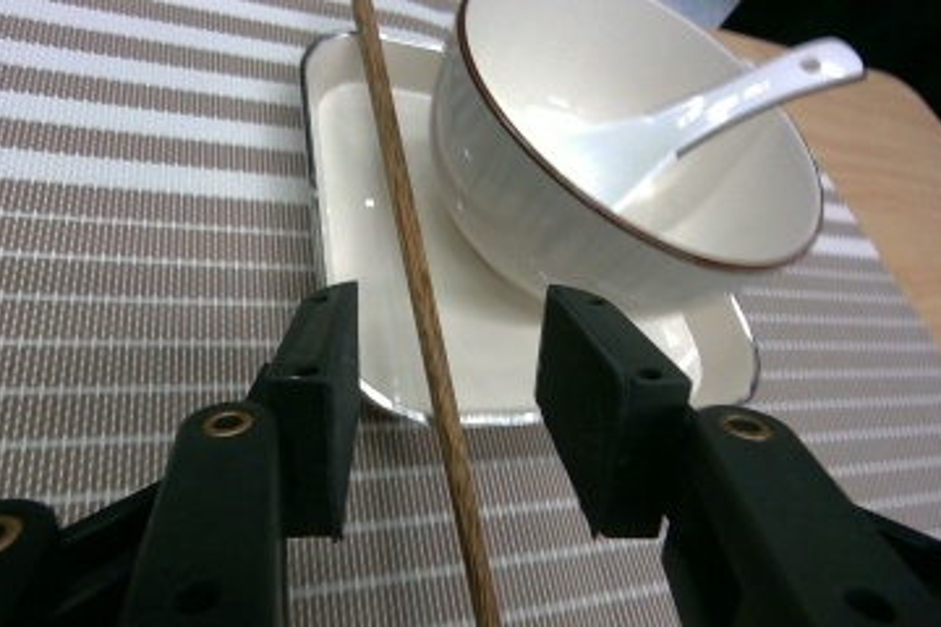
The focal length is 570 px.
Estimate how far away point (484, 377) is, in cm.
17.2
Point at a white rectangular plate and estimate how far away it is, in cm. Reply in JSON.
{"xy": [500, 346], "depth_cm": 17.9}
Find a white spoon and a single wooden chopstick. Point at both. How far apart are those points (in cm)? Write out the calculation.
White spoon: at (693, 124), depth ≈ 17.8 cm
Single wooden chopstick: at (409, 236), depth ≈ 17.5 cm
Gap across the image ≈ 9.7 cm
Depth gap = 17.8 - 17.5 = 0.3 cm
Straight-line distance = √(gap across the image² + depth gap²) = √(9.7² + 0.3²) = 9.7 cm
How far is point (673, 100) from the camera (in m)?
0.194
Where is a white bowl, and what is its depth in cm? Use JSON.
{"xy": [526, 218], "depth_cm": 13.6}
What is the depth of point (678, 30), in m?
0.188
